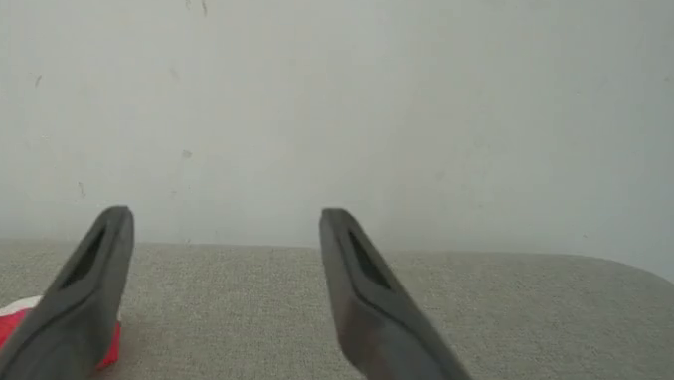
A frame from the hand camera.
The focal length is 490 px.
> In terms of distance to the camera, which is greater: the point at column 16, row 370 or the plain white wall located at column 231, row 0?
plain white wall located at column 231, row 0
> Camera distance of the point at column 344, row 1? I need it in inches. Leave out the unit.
18.3
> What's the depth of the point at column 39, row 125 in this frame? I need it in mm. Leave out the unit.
481
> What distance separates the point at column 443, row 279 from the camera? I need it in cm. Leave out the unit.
42.6
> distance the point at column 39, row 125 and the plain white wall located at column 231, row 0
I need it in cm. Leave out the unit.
25.2
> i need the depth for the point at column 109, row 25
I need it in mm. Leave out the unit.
443
